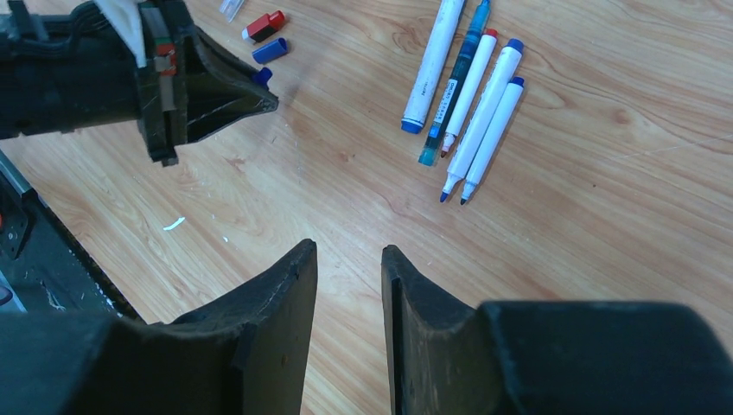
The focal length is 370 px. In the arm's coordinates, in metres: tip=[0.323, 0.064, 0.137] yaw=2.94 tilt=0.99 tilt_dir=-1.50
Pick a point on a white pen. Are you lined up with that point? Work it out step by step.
White pen: at (513, 94)
Spot straight below the gripper: (424, 240)
Gap right in the image ≈ 0.062 m
Gap up in the image ≈ 0.091 m
Image right, in the arm's axes = (cos(yaw), sin(yaw)) = (cos(2.94), sin(2.94)) = (-0.980, 0.200)
Image up, in the arm's axes = (-sin(yaw), cos(yaw)) = (-0.200, -0.980)
Move = gap right × image right + gap up × image up = 0.062 × (-0.980, 0.200) + 0.091 × (-0.200, -0.980) = (-0.079, -0.077) m
New position = tip + move = (0.323, 0.064) + (-0.079, -0.077) = (0.244, -0.013) m
Length of the move = √((-0.079)² + (-0.077)²) = 0.110 m
Lined up (within 0.02 m)? 0.110 ≥ 0.02, so no
